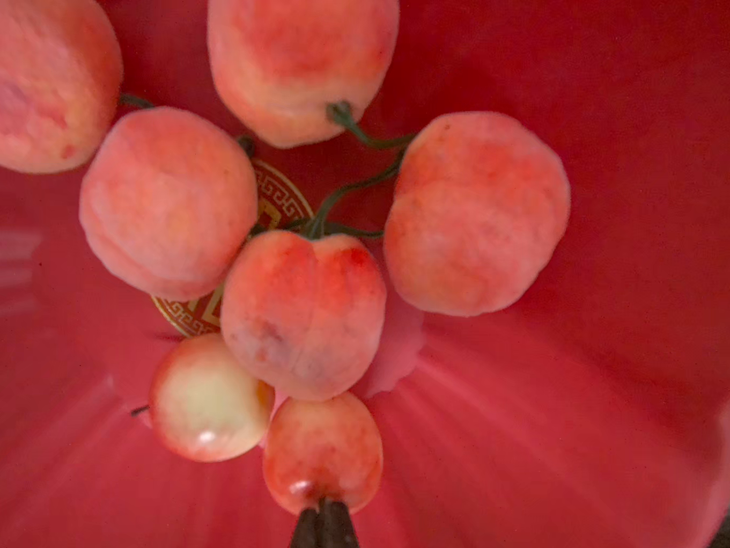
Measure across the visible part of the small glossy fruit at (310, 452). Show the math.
Actual span ≈ 3.4 cm
Edges: (263, 454), (383, 450)
Apparent span = √((383 − 263)² + (454 − 450)²) = 120 px
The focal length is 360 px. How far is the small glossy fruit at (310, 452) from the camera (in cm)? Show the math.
Depth = focal length × actual span / apparent span = 360 × 3.4 / 120 = 10.2 cm
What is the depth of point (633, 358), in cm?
8.1
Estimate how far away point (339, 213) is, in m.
0.109
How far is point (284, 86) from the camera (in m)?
0.068
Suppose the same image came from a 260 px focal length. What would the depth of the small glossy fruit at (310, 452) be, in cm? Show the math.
Depth = focal length × actual span / apparent span = 260 × 3.4 / 120 = 7.4 cm
